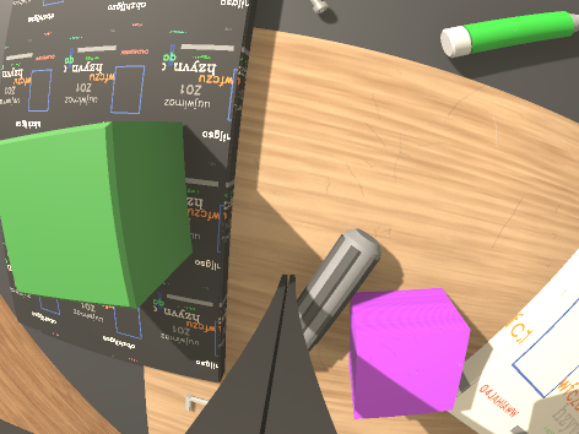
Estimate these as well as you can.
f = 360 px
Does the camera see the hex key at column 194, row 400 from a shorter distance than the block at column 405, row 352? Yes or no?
no
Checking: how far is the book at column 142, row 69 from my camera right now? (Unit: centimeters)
Approximately 13.5 centimeters.
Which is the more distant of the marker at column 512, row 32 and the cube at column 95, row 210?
The marker.
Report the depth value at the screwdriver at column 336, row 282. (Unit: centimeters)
Maybe 14.1 centimeters.
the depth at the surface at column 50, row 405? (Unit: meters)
It's roughly 0.430 meters from the lens.
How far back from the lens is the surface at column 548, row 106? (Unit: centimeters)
Roughly 13.2 centimeters from the viewpoint.
